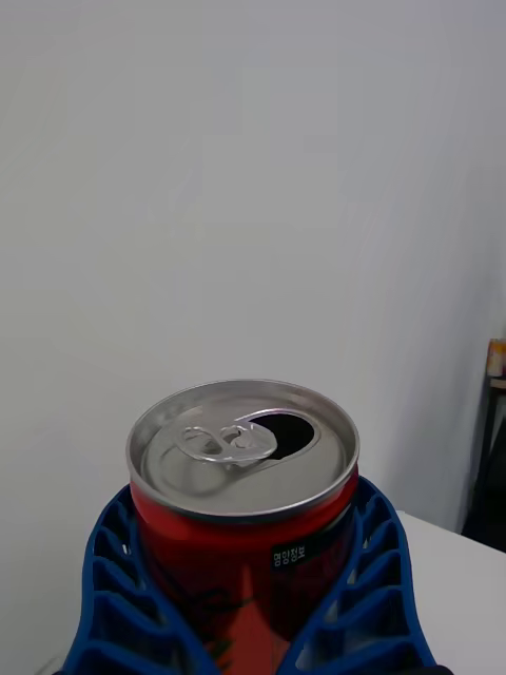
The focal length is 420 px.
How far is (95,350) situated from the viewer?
0.700ft

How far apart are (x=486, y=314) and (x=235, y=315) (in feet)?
3.73

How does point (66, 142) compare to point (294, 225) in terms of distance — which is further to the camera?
point (294, 225)

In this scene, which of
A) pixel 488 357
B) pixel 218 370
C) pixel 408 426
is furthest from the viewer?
pixel 488 357

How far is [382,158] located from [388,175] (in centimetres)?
2.7

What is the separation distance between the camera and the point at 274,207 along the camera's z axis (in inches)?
12.45

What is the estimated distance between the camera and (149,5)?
0.21 meters

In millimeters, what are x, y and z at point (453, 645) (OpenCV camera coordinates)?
(218, 330, 443)

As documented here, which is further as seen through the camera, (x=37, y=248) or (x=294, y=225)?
(x=294, y=225)

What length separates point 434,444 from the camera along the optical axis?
0.89 metres

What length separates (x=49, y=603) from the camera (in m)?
0.21

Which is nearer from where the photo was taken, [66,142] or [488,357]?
[66,142]

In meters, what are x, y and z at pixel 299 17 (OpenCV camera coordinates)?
(0.036, -0.239, 0.304)

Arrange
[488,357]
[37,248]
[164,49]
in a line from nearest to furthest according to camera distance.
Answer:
1. [37,248]
2. [164,49]
3. [488,357]

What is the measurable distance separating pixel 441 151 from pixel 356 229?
300 millimetres

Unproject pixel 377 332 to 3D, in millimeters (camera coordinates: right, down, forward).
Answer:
(161, -9, 527)

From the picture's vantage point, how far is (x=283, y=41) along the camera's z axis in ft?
0.96

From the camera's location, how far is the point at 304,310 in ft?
1.23

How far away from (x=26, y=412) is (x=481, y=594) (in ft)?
1.85

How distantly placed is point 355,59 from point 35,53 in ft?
1.02

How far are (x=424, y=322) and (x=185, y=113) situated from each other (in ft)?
1.84

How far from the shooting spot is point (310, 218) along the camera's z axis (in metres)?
0.36

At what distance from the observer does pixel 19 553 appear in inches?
7.72
